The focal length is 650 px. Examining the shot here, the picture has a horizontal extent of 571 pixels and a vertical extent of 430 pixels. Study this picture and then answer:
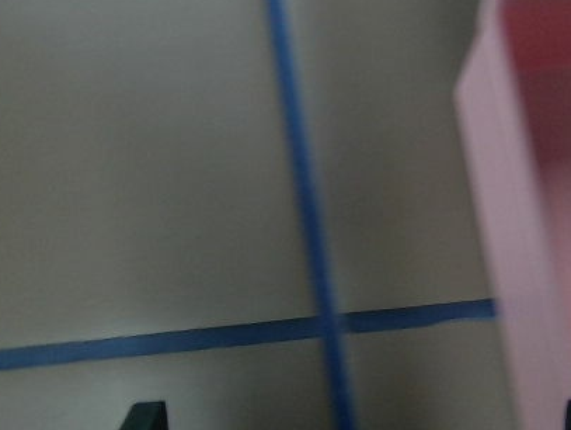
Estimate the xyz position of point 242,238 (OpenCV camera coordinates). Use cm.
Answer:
(-2.2, 1.1, 33.1)

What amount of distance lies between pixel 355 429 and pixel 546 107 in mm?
187

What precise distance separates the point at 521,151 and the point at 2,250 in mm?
254

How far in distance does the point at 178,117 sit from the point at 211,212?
5.2cm

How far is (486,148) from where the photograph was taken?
0.279 meters

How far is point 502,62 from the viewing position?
0.226 metres

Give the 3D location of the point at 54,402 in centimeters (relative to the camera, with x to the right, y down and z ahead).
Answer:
(-11.3, 9.1, 33.2)

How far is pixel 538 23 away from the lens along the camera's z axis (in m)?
0.263

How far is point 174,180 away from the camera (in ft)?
1.095

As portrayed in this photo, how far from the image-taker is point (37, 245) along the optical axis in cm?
33.5

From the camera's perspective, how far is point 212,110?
334 millimetres

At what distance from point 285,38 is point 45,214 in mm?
151

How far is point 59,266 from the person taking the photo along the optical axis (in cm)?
33.4

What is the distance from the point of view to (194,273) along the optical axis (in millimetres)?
331

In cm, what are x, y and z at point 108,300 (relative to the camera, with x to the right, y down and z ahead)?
(-8.8, 4.2, 33.2)

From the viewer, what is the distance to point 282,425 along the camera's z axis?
12.83 inches

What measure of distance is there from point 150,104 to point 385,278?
149mm

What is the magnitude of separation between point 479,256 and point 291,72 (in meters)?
0.133
